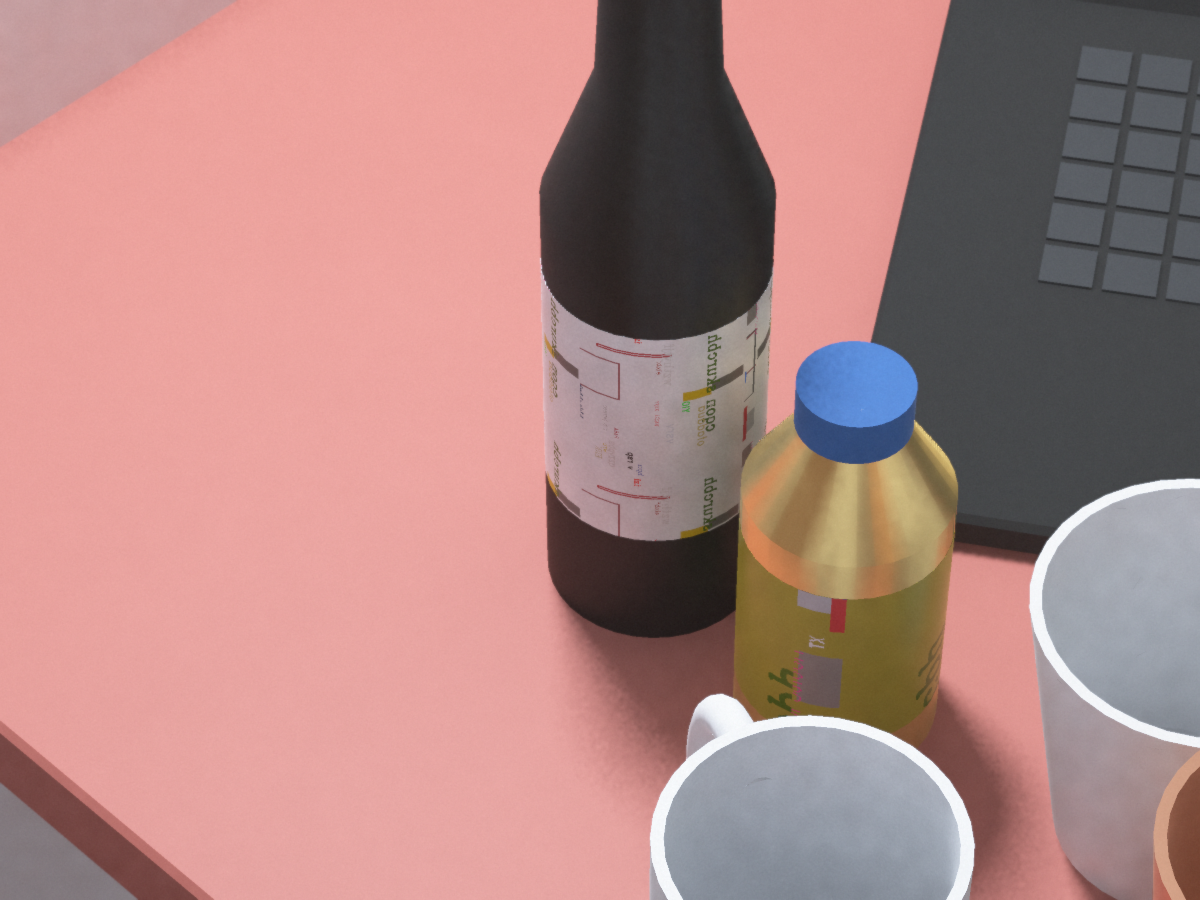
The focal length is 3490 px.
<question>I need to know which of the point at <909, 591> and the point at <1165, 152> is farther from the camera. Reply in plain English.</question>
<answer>The point at <1165, 152> sits farther back.</answer>
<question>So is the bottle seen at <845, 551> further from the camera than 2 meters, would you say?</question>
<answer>No.</answer>
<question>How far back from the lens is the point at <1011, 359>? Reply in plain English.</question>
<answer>Roughly 1.018 meters.</answer>
